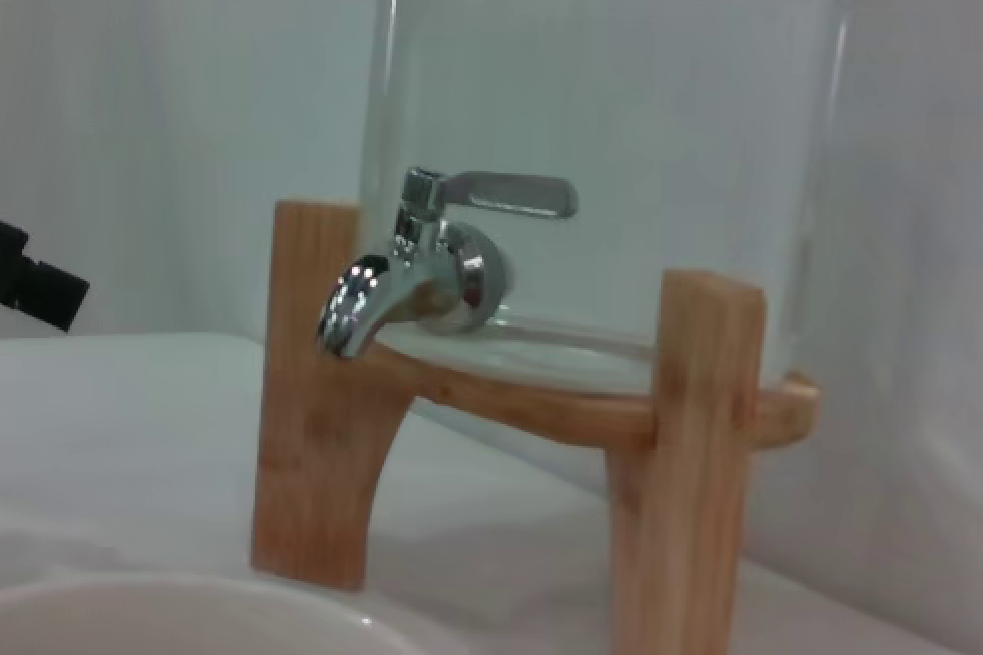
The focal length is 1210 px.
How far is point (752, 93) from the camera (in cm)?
34.7
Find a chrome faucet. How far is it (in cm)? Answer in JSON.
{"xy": [441, 276], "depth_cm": 35.4}
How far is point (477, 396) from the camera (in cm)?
38.0
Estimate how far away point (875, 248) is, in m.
0.49
